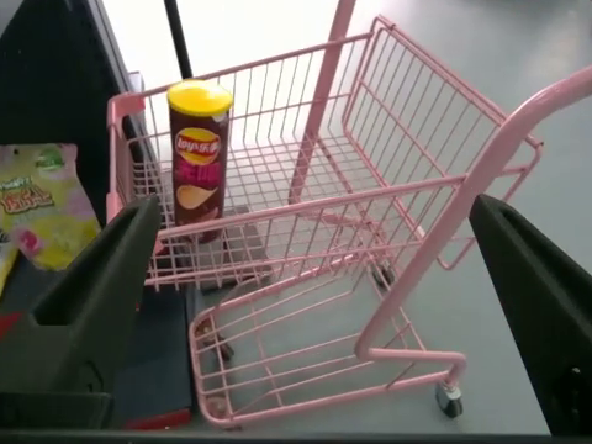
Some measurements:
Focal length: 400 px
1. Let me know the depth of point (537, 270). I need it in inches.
3.6 in.
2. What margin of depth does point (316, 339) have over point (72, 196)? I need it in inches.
22.1 in.
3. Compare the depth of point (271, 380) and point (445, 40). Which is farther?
Point (445, 40).
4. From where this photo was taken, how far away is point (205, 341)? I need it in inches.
39.0 in.
